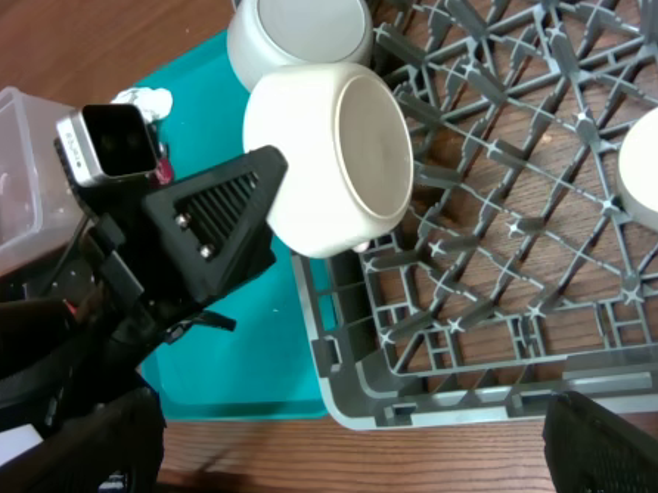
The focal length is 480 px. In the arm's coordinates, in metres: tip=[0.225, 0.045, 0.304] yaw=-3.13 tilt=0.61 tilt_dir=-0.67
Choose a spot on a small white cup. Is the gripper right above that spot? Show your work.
Small white cup: pixel (322, 109)
Spot straight below the gripper: (549, 266)
Offset right in the image ≈ -0.086 m
Offset up in the image ≈ 0.091 m
Image right, in the arm's axes = (cos(yaw), sin(yaw)) = (cos(-3.13), sin(-3.13)) = (-1.000, -0.012)
Image up, in the arm's axes = (-sin(yaw), cos(yaw)) = (0.012, -1.000)
Move = offset right × image right + offset up × image up = -0.086 × (-1.000, -0.012) + 0.091 × (0.012, -1.000) = (0.087, -0.090) m
Target = tip + move = (0.225, 0.045) + (0.087, -0.090) = (0.312, -0.045) m
Distance to move = √(0.087² + (-0.090)²) = 0.125 m
Lined up (within 0.02 m)? 0.125 ≥ 0.02, so no
